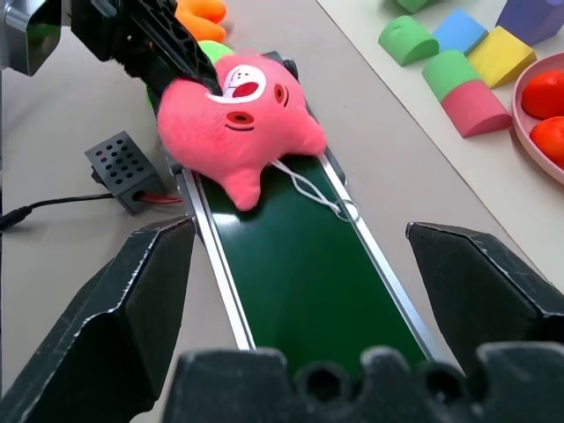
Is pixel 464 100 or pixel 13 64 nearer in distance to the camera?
pixel 13 64

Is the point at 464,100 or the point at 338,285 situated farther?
the point at 464,100

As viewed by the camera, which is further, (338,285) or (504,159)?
(504,159)

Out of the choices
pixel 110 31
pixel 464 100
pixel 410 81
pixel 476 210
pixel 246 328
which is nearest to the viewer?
pixel 246 328

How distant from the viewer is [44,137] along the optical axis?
0.342 metres

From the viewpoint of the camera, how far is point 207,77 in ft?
0.710

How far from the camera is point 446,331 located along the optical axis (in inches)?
3.35

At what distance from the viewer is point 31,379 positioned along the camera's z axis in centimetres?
5.1

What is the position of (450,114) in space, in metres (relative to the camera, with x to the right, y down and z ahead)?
(0.167, -0.093, 0.335)

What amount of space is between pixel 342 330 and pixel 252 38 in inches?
14.44

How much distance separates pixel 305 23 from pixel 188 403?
0.468 meters

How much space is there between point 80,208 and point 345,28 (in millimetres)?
355

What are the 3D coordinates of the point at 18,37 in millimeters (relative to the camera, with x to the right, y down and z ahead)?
(-133, -88, 177)

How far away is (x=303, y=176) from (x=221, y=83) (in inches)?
3.14

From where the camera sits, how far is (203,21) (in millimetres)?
382

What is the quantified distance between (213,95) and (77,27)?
0.290 feet

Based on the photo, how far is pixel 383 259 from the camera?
195mm

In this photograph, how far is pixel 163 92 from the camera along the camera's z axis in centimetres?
21.9

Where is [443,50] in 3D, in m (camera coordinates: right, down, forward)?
(0.179, -0.173, 0.375)

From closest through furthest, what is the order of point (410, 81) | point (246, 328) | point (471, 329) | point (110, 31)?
point (471, 329)
point (246, 328)
point (110, 31)
point (410, 81)

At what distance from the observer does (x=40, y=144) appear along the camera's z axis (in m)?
0.338

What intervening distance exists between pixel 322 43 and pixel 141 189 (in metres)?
0.274

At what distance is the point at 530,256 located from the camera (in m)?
0.258
